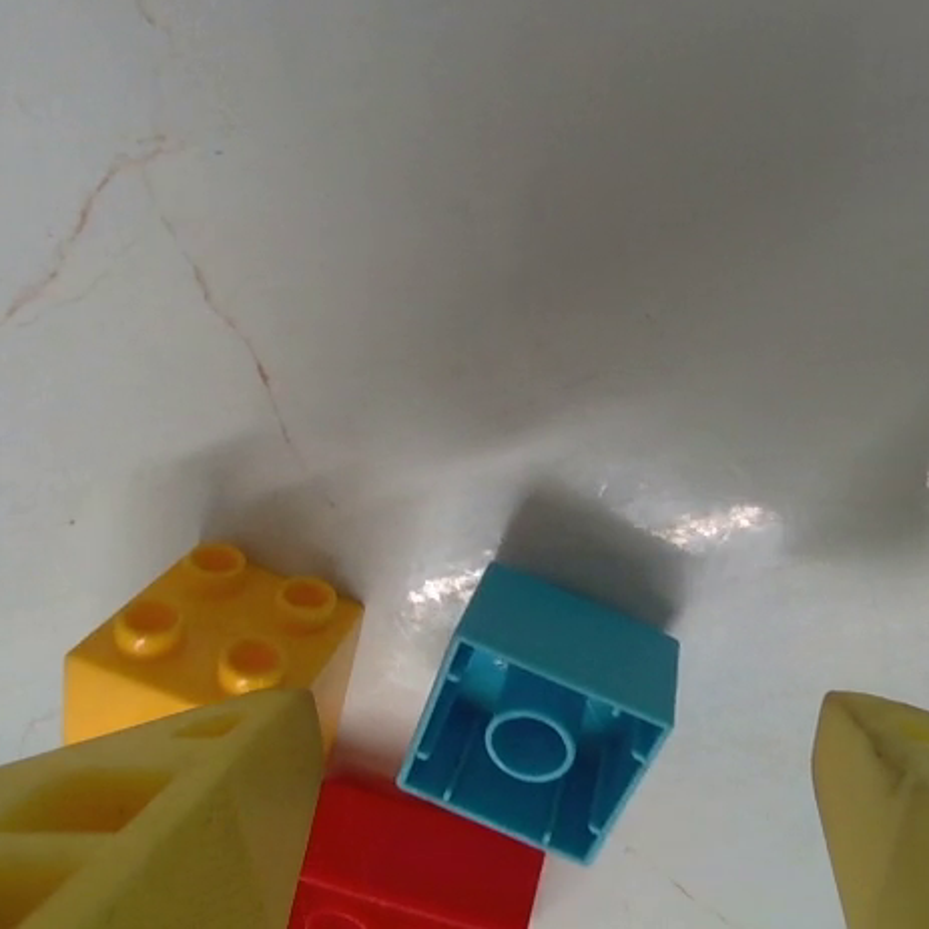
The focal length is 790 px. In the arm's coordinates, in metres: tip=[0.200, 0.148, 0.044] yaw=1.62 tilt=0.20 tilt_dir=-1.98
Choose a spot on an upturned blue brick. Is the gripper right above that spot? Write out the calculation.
Upturned blue brick: pixel (542, 709)
Spot straight below the gripper: (587, 658)
Gap right in the picture ≈ -0.005 m
Gap up in the picture ≈ -0.009 m
Picture right, in the arm's axes = (cos(yaw), sin(yaw)) = (cos(1.62), sin(1.62)) = (-0.049, 0.999)
Picture up, in the arm's axes = (-sin(yaw), cos(yaw)) = (-0.999, -0.049)
Move = gap right · picture right + gap up · picture up = -0.005 · (-0.049, 0.999) + (-0.009) · (-0.999, -0.049) = (0.009, -0.005) m
Goal = tip + move = (0.200, 0.148) + (0.009, -0.005) = (0.209, 0.143) m
Length of the move = √(0.009² + (-0.005)²) = 0.010 m
Lined up (within 0.02 m)? 0.010 < 0.02, so yes
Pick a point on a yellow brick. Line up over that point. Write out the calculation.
Yellow brick: pixel (215, 639)
Spot straight below the gripper: (587, 658)
Gap right in the picture ≈ -0.055 m
Gap up in the picture ≈ -0.003 m
Picture right, in the arm's axes = (cos(yaw), sin(yaw)) = (cos(1.62), sin(1.62)) = (-0.049, 0.999)
Picture up, in the arm's axes = (-sin(yaw), cos(yaw)) = (-0.999, -0.049)
Move = gap right · picture right + gap up · picture up = -0.055 · (-0.049, 0.999) + (-0.003) · (-0.999, -0.049) = (0.006, -0.055) m
Goal = tip + move = (0.200, 0.148) + (0.006, -0.055) = (0.206, 0.093) m
Length of the move = √(0.006² + (-0.055)²) = 0.055 m
Lined up before moving (within 0.02 m)? 0.055 ≥ 0.02, so no
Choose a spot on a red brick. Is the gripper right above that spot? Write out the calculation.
Red brick: pixel (422, 879)
Spot straight below the gripper: (587, 658)
Gap right in the picture ≈ -0.028 m
Gap up in the picture ≈ -0.051 m
Picture right, in the arm's axes = (cos(yaw), sin(yaw)) = (cos(1.62), sin(1.62)) = (-0.049, 0.999)
Picture up, in the arm's axes = (-sin(yaw), cos(yaw)) = (-0.999, -0.049)
Move = gap right · picture right + gap up · picture up = -0.028 · (-0.049, 0.999) + (-0.051) · (-0.999, -0.049) = (0.052, -0.025) m
Goal = tip + move = (0.200, 0.148) + (0.052, -0.025) = (0.252, 0.123) m
Length of the move = √(0.052² + (-0.025)²) = 0.058 m
Lined up (within 0.02 m)? 0.058 ≥ 0.02, so no
